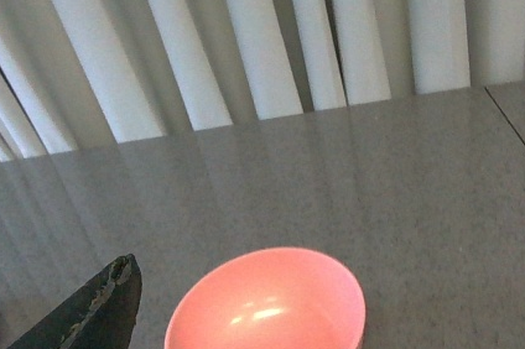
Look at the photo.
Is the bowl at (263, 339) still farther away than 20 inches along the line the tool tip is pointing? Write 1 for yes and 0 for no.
0

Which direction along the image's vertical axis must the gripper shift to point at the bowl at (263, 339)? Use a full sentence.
Per the wrist feed, pointing the jaws at the bowl at (263, 339) needs a move down.

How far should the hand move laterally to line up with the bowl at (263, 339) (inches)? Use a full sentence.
In the left-right direction, the bowl at (263, 339) is displaced from the claw by 1.0 inches to the left.

